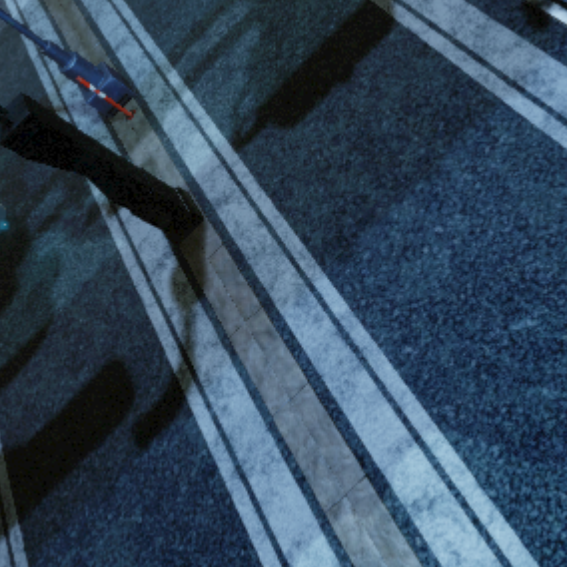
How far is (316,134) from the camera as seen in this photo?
8.36 meters

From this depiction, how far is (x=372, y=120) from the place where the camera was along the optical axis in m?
7.85

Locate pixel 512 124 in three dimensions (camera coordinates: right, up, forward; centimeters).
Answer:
(249, 173, 656)

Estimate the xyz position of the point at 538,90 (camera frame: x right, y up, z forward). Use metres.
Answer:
(2.77, 2.11, 6.50)

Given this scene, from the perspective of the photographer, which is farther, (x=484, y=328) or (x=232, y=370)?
(x=232, y=370)

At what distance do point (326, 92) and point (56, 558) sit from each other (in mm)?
6577

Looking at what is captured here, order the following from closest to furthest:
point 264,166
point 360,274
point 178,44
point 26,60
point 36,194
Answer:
1. point 360,274
2. point 264,166
3. point 178,44
4. point 36,194
5. point 26,60

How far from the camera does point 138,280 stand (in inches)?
371

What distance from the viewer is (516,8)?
23.3 feet

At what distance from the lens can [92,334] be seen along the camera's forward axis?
956 cm

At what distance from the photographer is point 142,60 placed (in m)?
11.6

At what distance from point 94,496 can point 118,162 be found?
3996 mm

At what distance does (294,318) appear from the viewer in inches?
294

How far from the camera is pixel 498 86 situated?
685 cm

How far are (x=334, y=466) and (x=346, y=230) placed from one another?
2.66 m

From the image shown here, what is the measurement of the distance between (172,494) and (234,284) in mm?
2491

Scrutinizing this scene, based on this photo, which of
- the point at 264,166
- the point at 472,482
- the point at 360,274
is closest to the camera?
the point at 472,482

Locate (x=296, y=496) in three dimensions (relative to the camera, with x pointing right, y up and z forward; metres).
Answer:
(0.18, -2.14, 6.61)

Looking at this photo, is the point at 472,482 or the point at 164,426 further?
the point at 164,426

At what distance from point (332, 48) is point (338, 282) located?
3584 millimetres

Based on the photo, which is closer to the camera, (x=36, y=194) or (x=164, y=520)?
(x=164, y=520)

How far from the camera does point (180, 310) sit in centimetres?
866

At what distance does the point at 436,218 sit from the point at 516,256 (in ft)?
3.53
